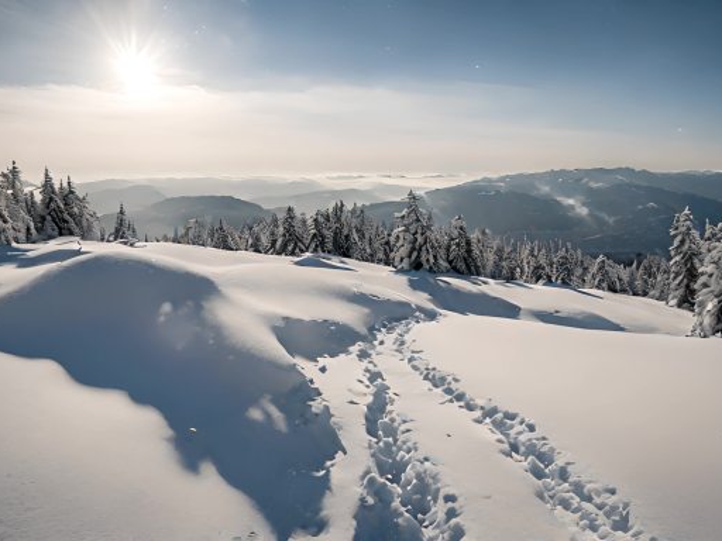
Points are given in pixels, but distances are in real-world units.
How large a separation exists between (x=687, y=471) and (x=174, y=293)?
13.7 m

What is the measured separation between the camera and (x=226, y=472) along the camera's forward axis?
7.72 meters

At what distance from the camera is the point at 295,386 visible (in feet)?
36.6

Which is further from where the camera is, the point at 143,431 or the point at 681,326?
the point at 681,326

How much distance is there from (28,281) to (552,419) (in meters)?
15.1

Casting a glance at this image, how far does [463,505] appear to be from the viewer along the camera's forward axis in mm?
7021

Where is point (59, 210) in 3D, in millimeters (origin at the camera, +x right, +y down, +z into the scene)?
(-38771, -7713, 56890)

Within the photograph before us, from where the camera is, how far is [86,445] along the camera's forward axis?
7.12 meters

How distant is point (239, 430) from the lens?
29.6 feet

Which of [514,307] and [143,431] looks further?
[514,307]

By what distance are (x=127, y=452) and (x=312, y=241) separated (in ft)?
204

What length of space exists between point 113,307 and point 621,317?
35.9 m

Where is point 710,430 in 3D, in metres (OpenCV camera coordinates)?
(6.44, 2.95, 8.10)

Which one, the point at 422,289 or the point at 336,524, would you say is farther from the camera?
the point at 422,289

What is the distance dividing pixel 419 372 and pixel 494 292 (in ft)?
95.1

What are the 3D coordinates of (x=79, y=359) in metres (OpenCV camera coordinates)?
(-6.51, 2.07, 10.22)

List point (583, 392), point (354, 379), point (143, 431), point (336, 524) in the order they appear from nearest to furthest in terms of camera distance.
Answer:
point (336, 524), point (143, 431), point (583, 392), point (354, 379)

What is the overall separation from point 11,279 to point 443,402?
18.5 metres

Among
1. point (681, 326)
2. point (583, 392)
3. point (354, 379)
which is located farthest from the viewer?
point (681, 326)

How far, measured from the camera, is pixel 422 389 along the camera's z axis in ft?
39.8

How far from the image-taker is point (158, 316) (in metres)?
12.8

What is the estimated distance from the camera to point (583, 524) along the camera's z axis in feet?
21.3

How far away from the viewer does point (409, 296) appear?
105 ft
